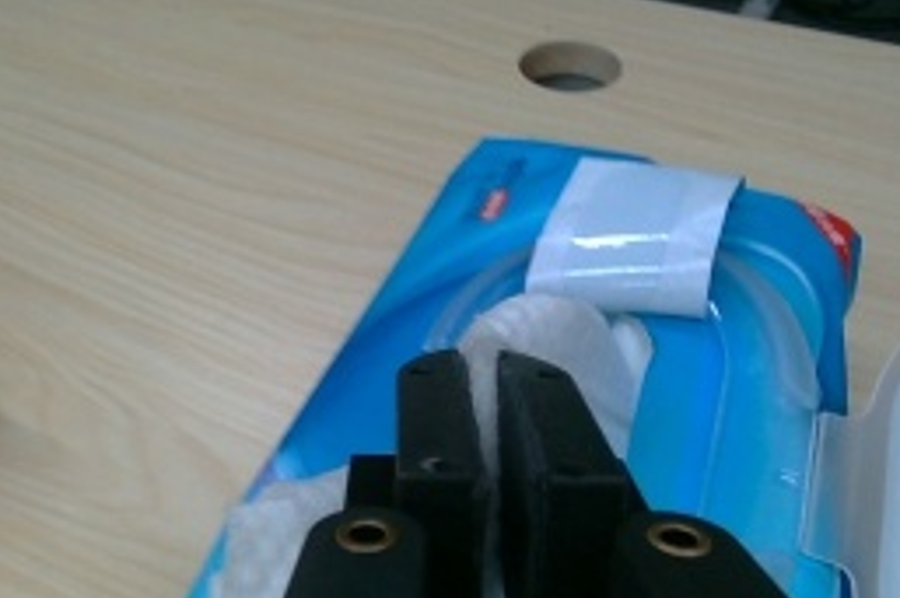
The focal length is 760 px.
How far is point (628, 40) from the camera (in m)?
0.39
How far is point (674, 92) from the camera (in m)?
0.35
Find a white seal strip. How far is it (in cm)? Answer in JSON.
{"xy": [632, 236], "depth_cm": 16.1}
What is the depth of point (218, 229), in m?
0.30
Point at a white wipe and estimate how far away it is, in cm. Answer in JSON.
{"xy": [544, 347], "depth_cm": 11.2}
